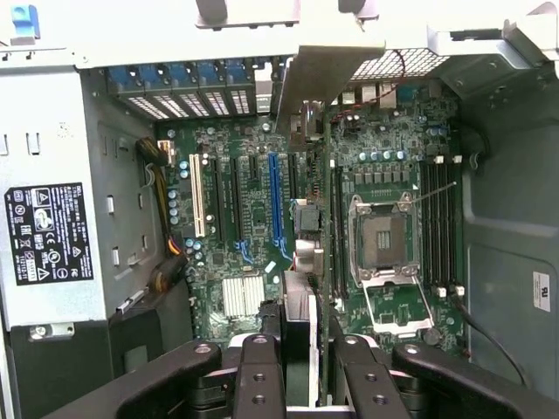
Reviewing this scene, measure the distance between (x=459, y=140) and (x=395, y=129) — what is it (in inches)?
2.88

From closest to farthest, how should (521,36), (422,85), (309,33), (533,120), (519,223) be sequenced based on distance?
1. (309,33)
2. (521,36)
3. (533,120)
4. (519,223)
5. (422,85)

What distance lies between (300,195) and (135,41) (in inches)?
8.39

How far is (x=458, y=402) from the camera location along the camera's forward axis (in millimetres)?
91

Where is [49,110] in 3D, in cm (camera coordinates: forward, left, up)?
(21.7, 14.6, 6.6)

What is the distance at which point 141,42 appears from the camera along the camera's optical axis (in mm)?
212

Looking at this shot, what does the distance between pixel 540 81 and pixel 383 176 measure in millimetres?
155

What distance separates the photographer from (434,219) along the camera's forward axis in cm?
37.7

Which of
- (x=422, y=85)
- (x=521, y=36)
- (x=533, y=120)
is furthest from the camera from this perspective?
(x=422, y=85)

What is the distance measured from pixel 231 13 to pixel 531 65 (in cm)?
28.9

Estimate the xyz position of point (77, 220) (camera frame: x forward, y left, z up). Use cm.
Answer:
(22.2, 13.1, -0.4)

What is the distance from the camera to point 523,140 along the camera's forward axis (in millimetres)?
288

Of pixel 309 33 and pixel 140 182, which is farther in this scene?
pixel 140 182

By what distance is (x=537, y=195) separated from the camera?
27.6 centimetres

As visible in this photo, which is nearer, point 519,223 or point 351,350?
point 351,350

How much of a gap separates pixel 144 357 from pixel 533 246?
0.324m

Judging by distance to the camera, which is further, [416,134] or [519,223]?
[416,134]

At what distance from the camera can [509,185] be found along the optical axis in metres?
0.311

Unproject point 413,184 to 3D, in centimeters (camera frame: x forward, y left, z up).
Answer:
(37.6, -14.8, 3.2)

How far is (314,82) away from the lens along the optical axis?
4.38 inches

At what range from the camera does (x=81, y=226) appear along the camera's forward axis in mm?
223

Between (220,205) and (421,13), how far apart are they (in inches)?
12.26

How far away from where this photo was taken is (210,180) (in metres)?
0.366
